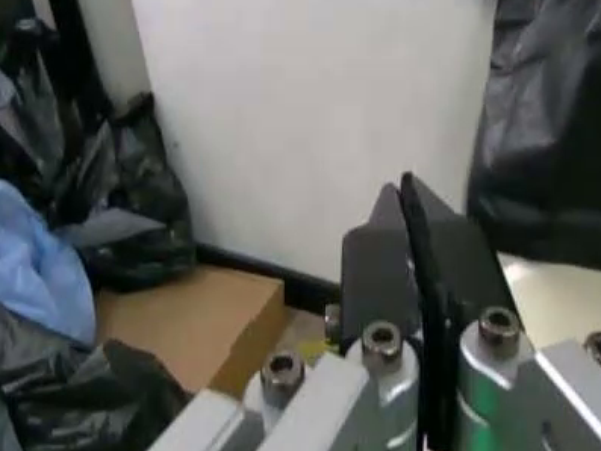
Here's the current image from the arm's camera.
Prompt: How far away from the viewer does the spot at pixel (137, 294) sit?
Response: 30.3in

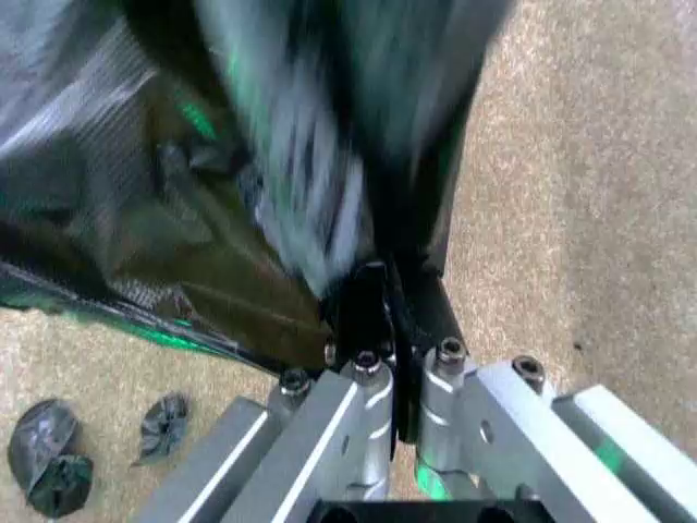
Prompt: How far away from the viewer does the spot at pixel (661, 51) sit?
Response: 15.5in

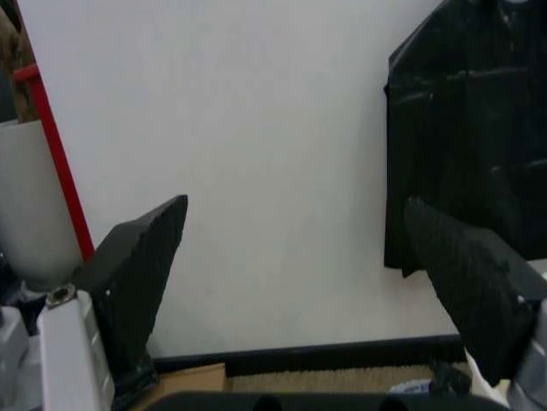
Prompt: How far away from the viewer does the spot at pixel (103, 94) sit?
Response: 20.0in

